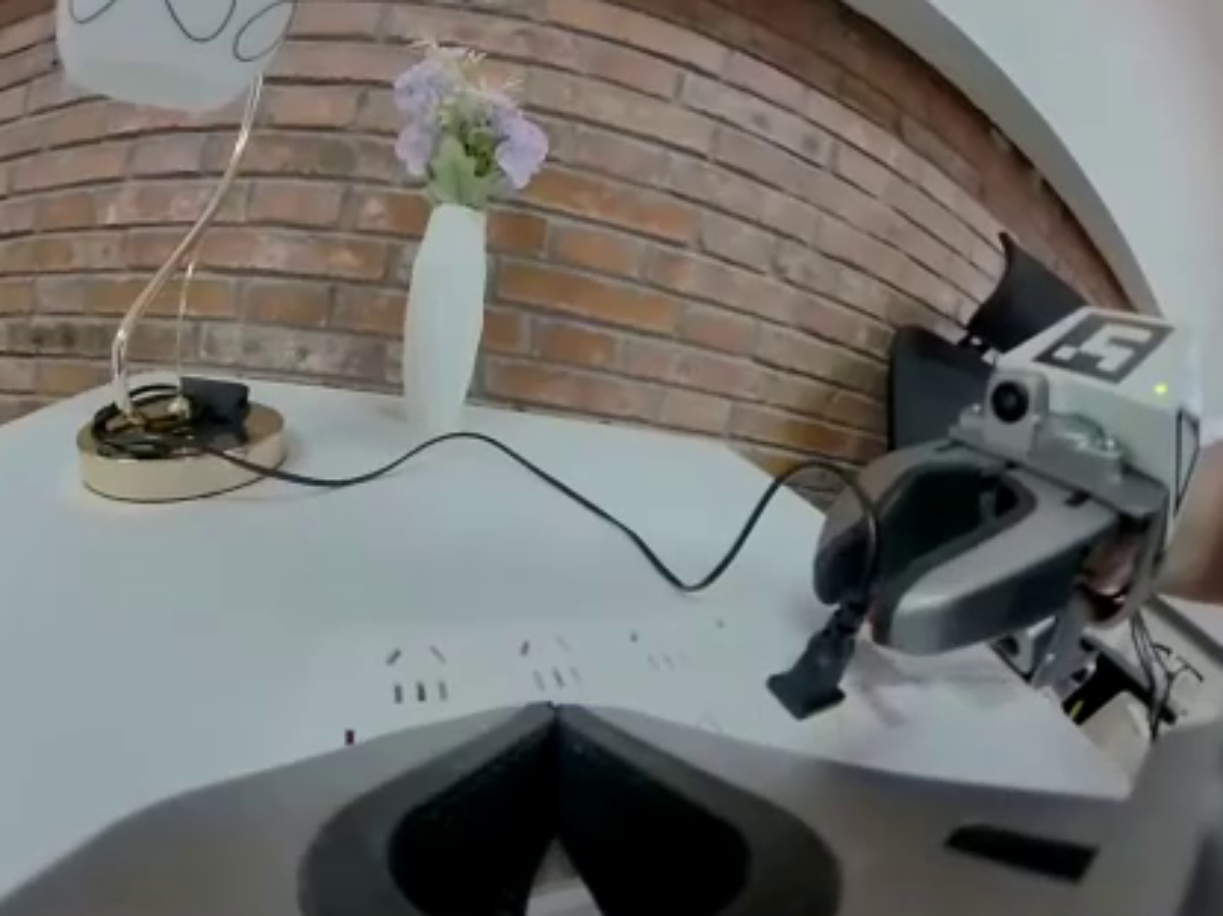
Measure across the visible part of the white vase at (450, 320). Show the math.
True span ≈ 7.2 cm
Edge pixels: (404, 315), (480, 324)
Span in the image = √((480 − 404)² + (324 − 315)²) = 77 px
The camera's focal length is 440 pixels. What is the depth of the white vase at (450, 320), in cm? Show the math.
Distance from the camera = focal length × true span ÷ span in the image = 440 × 7.2 ÷ 77 = 41.1 cm
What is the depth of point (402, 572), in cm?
21.7
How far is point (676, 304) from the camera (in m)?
0.55
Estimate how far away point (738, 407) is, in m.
0.63
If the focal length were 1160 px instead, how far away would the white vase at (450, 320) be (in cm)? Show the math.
Distance from the camera = focal length × true span ÷ span in the image = 1160 × 7.2 ÷ 77 = 108.5 cm
